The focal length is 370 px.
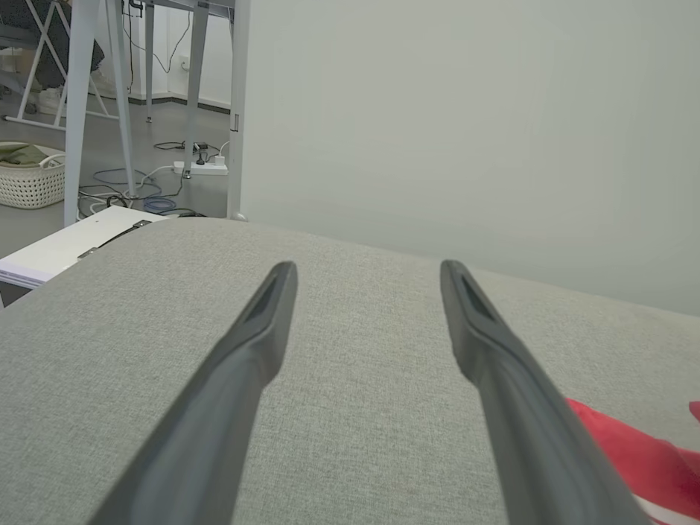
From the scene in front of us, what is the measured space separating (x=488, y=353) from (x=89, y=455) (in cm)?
25.2

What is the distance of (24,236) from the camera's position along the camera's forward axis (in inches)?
40.75

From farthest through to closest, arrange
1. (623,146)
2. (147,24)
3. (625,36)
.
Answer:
1. (147,24)
2. (623,146)
3. (625,36)

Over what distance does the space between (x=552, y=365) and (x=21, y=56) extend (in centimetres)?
288.8

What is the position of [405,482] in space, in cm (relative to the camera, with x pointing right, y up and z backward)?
(3.6, -14.1, -23.6)

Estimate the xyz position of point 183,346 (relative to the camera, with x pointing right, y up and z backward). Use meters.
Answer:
(-0.135, -0.068, -0.298)

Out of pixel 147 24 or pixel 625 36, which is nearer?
pixel 625 36

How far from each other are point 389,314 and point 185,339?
191mm

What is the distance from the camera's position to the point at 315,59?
0.635 m

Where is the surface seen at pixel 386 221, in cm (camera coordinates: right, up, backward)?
(7.7, 8.7, -75.6)

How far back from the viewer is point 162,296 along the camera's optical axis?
350 mm

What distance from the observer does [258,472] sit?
0.742ft

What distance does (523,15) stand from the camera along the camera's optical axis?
545 millimetres

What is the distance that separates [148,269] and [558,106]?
66.6cm

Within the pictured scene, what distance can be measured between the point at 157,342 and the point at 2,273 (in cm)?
57.4

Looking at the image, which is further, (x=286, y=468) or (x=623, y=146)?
(x=623, y=146)

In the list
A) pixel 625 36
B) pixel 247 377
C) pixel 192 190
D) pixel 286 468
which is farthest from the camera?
pixel 192 190

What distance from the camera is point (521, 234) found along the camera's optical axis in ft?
2.347

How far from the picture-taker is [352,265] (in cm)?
45.7

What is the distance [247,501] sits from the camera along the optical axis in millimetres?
213

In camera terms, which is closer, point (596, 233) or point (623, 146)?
point (623, 146)

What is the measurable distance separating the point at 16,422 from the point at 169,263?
0.203 meters

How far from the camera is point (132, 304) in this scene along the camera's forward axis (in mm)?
334
